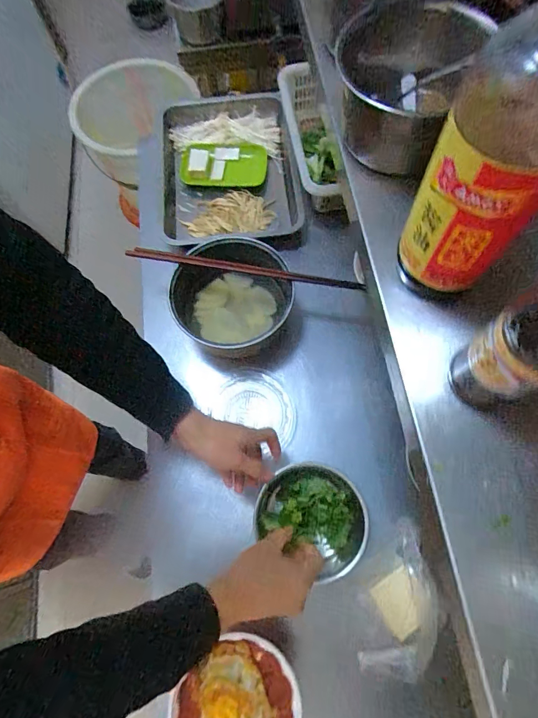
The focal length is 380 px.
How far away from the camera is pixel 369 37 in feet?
1.125

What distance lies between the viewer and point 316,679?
0.759 metres

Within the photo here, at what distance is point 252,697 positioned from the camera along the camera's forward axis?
474 millimetres

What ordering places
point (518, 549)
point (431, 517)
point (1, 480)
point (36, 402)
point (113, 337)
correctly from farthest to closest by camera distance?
point (36, 402)
point (1, 480)
point (431, 517)
point (113, 337)
point (518, 549)

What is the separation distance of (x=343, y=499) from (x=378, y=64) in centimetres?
54.3

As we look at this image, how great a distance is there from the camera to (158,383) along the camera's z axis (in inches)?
18.76

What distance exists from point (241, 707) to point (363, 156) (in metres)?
0.644

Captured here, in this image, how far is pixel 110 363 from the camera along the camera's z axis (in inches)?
18.16

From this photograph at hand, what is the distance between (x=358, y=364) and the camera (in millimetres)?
669

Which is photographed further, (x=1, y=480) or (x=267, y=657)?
(x=1, y=480)

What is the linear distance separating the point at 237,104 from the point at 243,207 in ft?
0.895

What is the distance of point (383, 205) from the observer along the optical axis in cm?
39.7

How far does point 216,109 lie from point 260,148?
14.5 centimetres

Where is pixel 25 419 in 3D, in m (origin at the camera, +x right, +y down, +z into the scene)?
(-0.433, 0.108, 0.675)

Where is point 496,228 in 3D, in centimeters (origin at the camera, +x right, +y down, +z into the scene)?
(12.9, -7.4, 21.5)

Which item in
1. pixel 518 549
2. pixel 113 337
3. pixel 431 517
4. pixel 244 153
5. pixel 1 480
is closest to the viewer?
pixel 518 549

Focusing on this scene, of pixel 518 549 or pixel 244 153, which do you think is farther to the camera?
pixel 244 153

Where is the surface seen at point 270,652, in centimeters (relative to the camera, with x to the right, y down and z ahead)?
(0.2, 37.5, 48.5)

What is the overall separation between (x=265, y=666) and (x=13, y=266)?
56.2cm

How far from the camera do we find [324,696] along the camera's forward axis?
29.23 inches

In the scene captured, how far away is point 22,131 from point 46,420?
0.908 m

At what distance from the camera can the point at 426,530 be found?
0.554 metres

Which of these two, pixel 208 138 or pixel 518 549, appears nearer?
pixel 518 549
